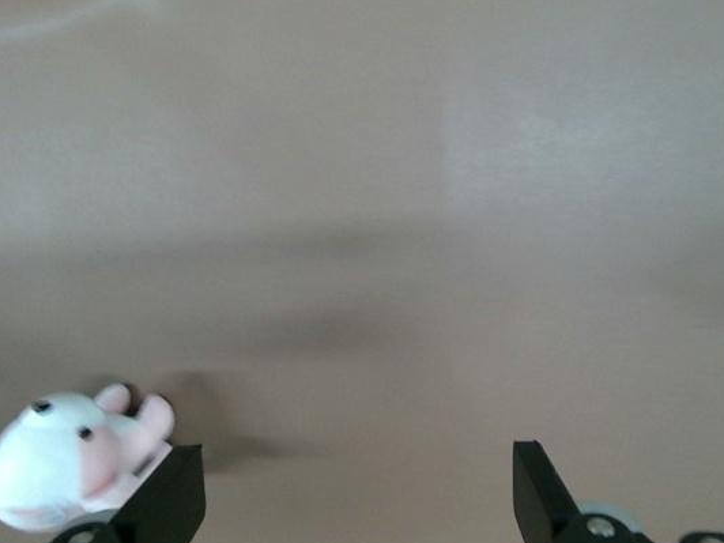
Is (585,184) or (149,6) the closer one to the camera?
(585,184)

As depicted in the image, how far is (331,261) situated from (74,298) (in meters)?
0.298

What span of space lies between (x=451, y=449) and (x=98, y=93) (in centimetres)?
52.8

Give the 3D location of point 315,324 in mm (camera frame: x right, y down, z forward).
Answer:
(-49, 56, 560)

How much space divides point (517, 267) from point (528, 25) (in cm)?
23.0

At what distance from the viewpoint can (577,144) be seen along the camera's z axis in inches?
19.20

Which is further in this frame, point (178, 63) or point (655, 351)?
point (178, 63)

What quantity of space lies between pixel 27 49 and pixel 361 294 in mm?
438

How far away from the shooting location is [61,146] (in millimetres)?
579

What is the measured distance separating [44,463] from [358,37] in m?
0.472

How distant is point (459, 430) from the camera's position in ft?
1.806

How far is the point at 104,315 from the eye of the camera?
1.975ft

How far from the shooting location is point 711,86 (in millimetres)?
459

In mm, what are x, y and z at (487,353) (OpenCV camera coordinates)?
(129, 83, 533)

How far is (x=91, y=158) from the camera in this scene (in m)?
0.576

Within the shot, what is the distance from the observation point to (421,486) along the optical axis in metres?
0.567

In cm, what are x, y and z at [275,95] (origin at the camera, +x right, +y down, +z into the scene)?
(-8.6, -17.6, 53.0)

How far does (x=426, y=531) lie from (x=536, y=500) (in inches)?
19.94

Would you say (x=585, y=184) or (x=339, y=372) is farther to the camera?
(x=339, y=372)

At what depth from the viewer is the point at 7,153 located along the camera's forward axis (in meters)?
0.592

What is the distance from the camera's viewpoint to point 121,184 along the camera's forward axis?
1.884 ft
